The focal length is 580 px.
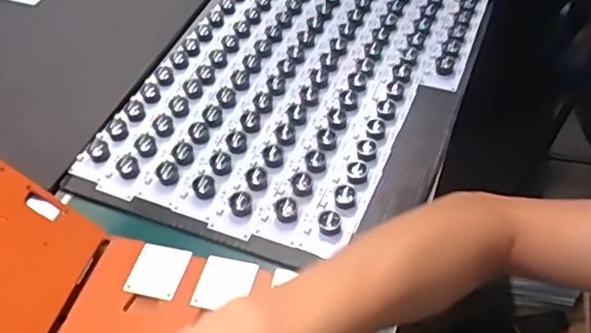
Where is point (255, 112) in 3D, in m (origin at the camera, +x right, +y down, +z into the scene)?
(-0.044, -0.060, 0.641)

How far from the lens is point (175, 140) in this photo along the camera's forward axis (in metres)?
0.63

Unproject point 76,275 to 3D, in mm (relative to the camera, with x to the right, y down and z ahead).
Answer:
(-180, 90, 477)

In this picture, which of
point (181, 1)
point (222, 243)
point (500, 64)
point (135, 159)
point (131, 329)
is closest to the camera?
point (131, 329)

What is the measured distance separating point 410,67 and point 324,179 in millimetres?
198

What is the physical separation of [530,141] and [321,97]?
4.561ft

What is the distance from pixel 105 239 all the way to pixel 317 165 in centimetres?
21.6

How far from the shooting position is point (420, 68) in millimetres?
689

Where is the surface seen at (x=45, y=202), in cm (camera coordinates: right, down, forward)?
(-20.6, 3.0, 47.9)

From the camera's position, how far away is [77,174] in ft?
1.99

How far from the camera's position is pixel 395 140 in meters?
0.61

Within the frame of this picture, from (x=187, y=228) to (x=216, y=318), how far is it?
27.5 centimetres

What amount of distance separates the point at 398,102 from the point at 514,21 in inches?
33.03

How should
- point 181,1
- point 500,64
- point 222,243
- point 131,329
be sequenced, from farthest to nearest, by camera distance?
point 500,64 → point 181,1 → point 222,243 → point 131,329

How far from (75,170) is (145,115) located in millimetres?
99

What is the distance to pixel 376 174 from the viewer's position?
1.918ft

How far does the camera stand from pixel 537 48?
4.757 feet

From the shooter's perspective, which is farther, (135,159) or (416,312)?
(135,159)

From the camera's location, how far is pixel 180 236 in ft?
1.81

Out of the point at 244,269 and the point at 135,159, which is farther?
the point at 135,159

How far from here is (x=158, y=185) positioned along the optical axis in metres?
0.59

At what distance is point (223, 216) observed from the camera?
56.0cm
